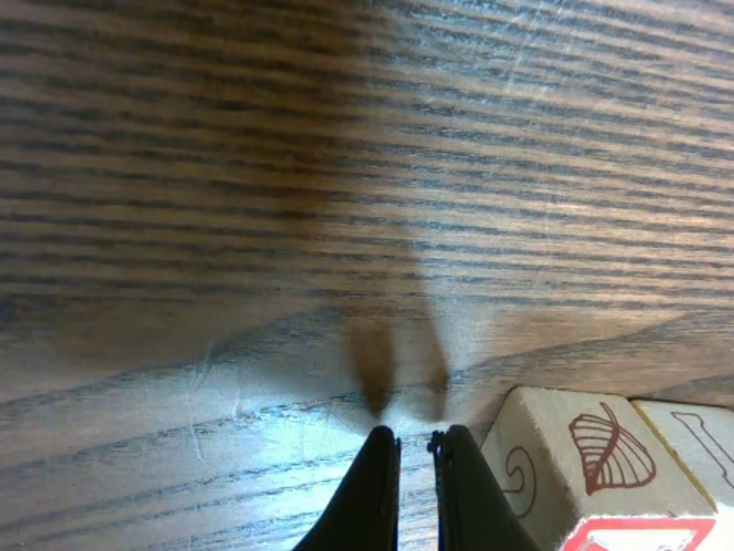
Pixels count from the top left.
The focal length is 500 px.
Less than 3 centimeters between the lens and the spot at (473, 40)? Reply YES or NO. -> NO
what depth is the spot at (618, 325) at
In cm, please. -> The spot at (618, 325) lies at roughly 9.5 centimeters from the camera.
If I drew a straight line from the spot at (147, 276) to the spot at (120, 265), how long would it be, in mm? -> Measured in 3D, the distance from the spot at (147, 276) to the spot at (120, 265) is 4 millimeters.
